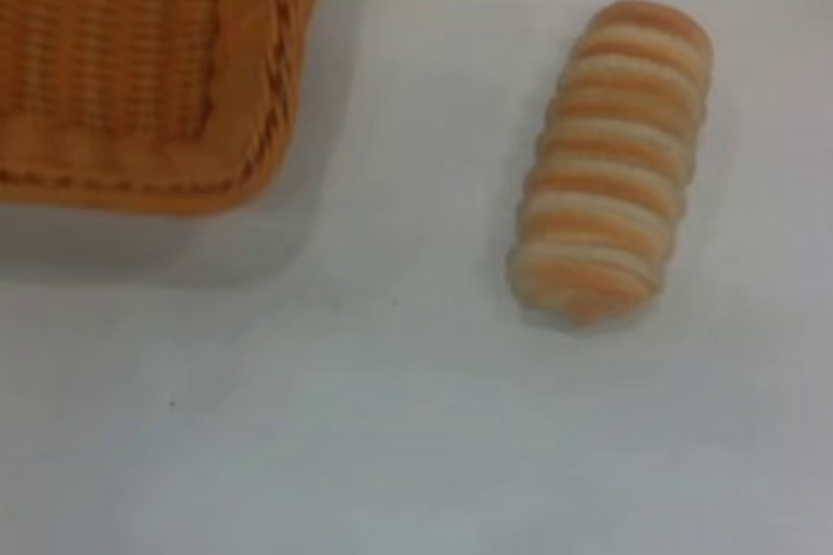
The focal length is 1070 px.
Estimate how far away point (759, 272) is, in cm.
44.8
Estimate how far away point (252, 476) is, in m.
0.431
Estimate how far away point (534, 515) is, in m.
0.420
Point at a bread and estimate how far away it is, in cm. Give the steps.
Position in the image: (615, 166)
Edge pixels: (571, 319), (657, 3)
Size in the image = √((657 − 571)² + (319 − 3)²) = 327 px
True size ≈ 14.2 cm
Distance from the camera = focal length × true size / size in the image = 1070 × 14.2 / 327 = 46.5 cm
